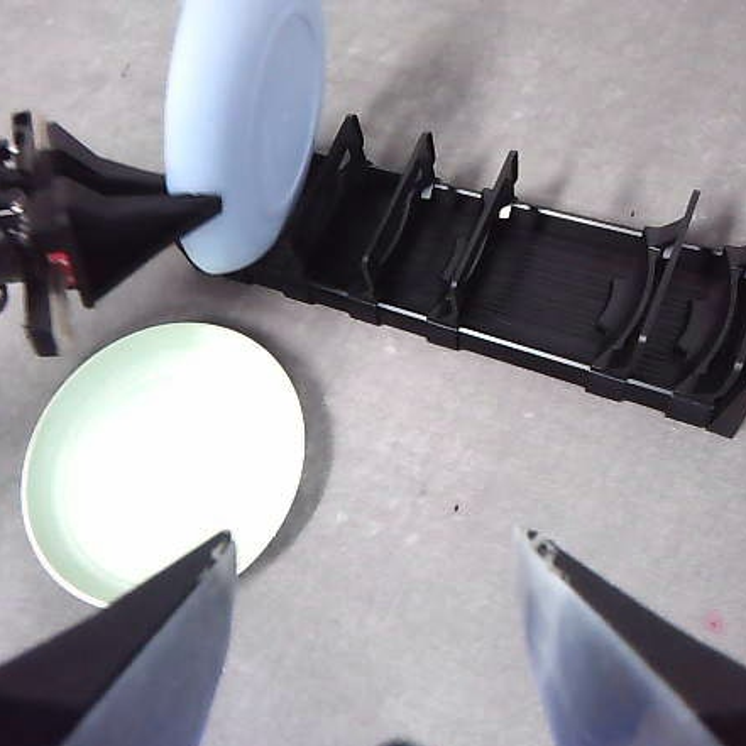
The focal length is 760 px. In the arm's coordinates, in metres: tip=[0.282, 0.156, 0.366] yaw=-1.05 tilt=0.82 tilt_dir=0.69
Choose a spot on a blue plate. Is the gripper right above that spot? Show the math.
Blue plate: at (244, 126)
Going straight down, the gripper lands at: (495, 711)
Gap right in the image ~ -0.109 m
Gap up in the image ~ 0.277 m
Image right, in the arm's axes = (cos(yaw), sin(yaw)) = (cos(-1.05), sin(-1.05)) = (0.498, -0.867)
Image up, in the arm's axes = (-sin(yaw), cos(yaw)) = (0.867, 0.498)
Move = gap right * image right + gap up * image up = -0.109 * (0.498, -0.867) + 0.277 * (0.867, 0.498) = (0.186, 0.232) m
Goal = tip + move = (0.282, 0.156) + (0.186, 0.232) = (0.468, 0.388) m
Distance to move = sqrt(0.186**2 + 0.232**2) = 0.297 m
Lined up (within 0.02 m)? 0.297 >= 0.02, so no
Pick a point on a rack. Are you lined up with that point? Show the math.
Rack: at (543, 288)
Going straight down, the gripper lands at: (495, 711)
Gap right in the image ~ 0.047 m
Gap up in the image ~ 0.266 m
Image right, in the arm's axes = (cos(yaw), sin(yaw)) = (cos(-1.05), sin(-1.05)) = (0.498, -0.867)
Image up, in the arm's axes = (-sin(yaw), cos(yaw)) = (0.867, 0.498)
Move = gap right * image right + gap up * image up = 0.047 * (0.498, -0.867) + 0.266 * (0.867, 0.498) = (0.254, 0.092) m
Goal = tip + move = (0.282, 0.156) + (0.254, 0.092) = (0.536, 0.248) m
Distance to move = sqrt(0.254**2 + 0.092**2) = 0.270 m
Lined up (within 0.02 m)? 0.270 >= 0.02, so no
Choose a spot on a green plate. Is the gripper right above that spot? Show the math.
Green plate: at (166, 449)
Going straight down, the gripper lands at: (495, 711)
Gap right in the image ~ -0.221 m
Gap up in the image ~ 0.172 m
Image right, in the arm's axes = (cos(yaw), sin(yaw)) = (cos(-1.05), sin(-1.05)) = (0.498, -0.867)
Image up, in the arm's axes = (-sin(yaw), cos(yaw)) = (0.867, 0.498)
Move = gap right * image right + gap up * image up = -0.221 * (0.498, -0.867) + 0.172 * (0.867, 0.498) = (0.039, 0.277) m
Goal = tip + move = (0.282, 0.156) + (0.039, 0.277) = (0.321, 0.433) m
Distance to move = sqrt(0.039**2 + 0.277**2) = 0.280 m
Lined up (within 0.02 m)? 0.280 >= 0.02, so no
